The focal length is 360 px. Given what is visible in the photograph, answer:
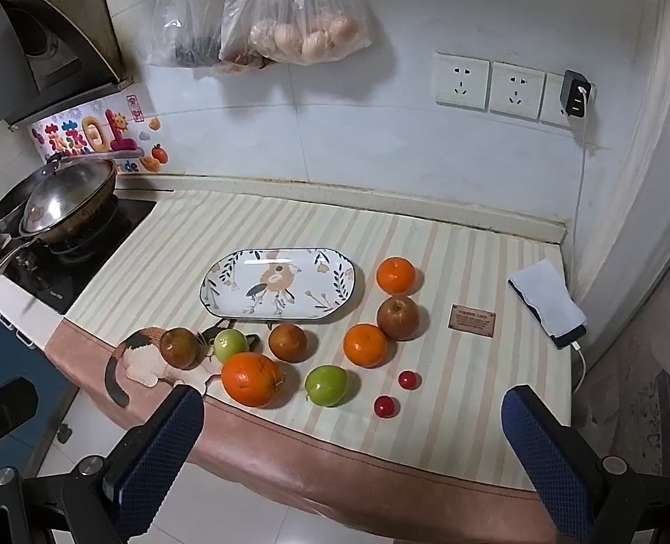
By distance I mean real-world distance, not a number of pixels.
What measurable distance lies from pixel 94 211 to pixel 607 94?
3.508 feet

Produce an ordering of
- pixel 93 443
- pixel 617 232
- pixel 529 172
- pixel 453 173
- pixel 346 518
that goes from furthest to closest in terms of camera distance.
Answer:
pixel 93 443
pixel 453 173
pixel 529 172
pixel 617 232
pixel 346 518

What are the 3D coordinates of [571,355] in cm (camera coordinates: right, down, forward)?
(37.6, 13.1, 47.5)

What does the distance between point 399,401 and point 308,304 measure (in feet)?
0.71

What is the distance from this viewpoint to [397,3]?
43.6 cm

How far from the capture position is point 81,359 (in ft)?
1.85

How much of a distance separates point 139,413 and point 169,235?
44.1 cm

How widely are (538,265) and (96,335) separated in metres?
0.85

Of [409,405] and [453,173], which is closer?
[409,405]

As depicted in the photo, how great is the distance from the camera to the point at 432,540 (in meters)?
0.37

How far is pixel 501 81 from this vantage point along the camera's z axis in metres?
0.47

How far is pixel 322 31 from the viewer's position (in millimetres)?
445

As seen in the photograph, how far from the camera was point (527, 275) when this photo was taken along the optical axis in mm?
565

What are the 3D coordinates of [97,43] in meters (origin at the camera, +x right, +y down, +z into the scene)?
(-0.527, -0.504, 0.544)

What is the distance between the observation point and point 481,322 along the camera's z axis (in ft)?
1.76

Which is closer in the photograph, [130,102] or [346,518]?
[346,518]

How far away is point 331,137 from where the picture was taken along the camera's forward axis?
67.2 centimetres

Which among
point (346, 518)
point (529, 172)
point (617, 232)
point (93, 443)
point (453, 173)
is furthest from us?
point (93, 443)

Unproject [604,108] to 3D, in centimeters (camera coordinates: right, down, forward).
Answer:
(42.9, -27.3, 41.7)

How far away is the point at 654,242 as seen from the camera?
42.0cm

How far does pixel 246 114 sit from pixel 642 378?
0.95 m

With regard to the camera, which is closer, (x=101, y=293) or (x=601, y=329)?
(x=601, y=329)

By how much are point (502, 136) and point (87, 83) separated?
2.983 feet
